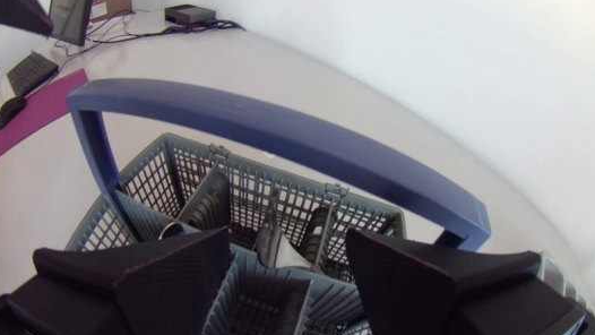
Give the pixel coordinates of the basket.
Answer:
(154, 186)

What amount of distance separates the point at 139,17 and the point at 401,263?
4.485 feet

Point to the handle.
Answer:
(277, 129)

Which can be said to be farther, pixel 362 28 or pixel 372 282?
pixel 362 28

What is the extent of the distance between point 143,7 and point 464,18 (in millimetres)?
1877

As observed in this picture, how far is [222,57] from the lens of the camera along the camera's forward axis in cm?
61.7

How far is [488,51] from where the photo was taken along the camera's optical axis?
392 mm

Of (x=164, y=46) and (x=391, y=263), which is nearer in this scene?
(x=391, y=263)

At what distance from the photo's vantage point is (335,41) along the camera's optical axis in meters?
0.633

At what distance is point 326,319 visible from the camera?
8.70 inches

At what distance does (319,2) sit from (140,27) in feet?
2.371

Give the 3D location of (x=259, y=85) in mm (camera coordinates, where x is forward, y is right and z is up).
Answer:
(534, -81, 178)

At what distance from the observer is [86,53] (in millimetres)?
584

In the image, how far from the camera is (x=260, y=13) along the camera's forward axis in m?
0.743

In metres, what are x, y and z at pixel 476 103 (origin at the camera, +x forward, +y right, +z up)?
(0.465, 0.405, 0.143)

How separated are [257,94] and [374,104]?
0.879 feet

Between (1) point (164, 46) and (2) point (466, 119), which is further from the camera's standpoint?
(1) point (164, 46)

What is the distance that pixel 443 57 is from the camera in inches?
18.50

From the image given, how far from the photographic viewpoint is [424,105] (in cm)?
55.8
